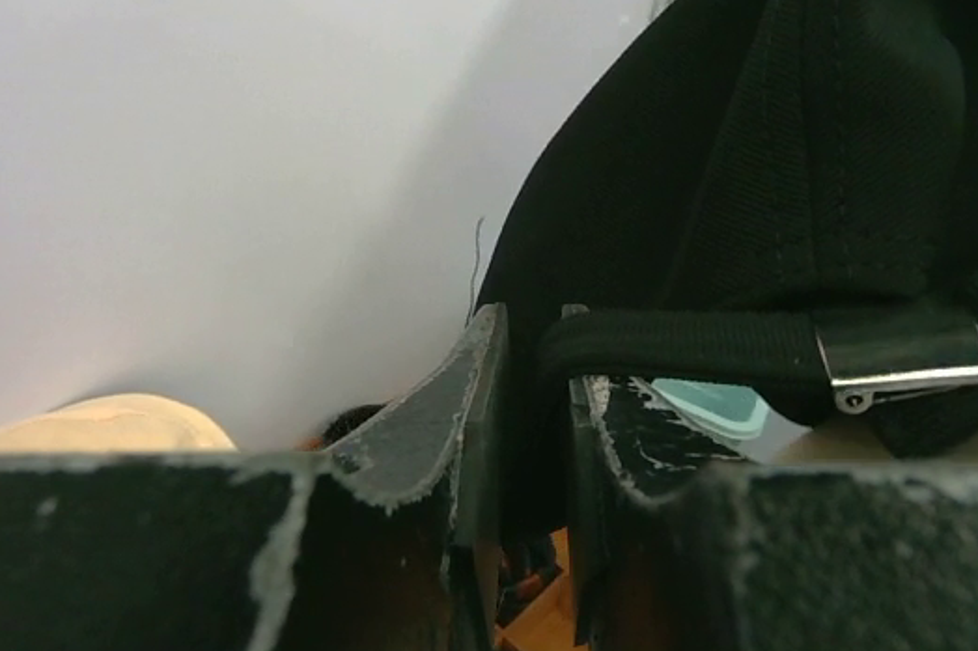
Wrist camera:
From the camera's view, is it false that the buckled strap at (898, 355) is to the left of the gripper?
yes
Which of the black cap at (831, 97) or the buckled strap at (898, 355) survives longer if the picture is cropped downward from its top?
the buckled strap
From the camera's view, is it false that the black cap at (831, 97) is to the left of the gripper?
yes
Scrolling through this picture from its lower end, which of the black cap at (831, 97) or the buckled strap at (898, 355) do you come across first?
the buckled strap
